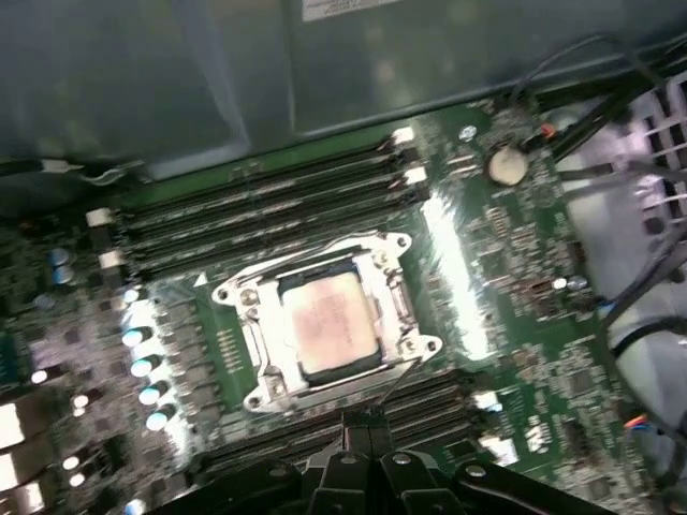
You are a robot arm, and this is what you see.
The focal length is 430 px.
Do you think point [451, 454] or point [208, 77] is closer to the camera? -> point [208, 77]
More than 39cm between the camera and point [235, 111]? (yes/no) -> no
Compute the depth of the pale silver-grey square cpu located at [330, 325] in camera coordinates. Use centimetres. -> 20.8cm
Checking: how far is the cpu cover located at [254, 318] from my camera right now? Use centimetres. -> 21.0cm
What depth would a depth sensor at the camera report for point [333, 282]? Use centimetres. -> 20.9cm
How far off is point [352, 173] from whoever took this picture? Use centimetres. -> 21.8cm
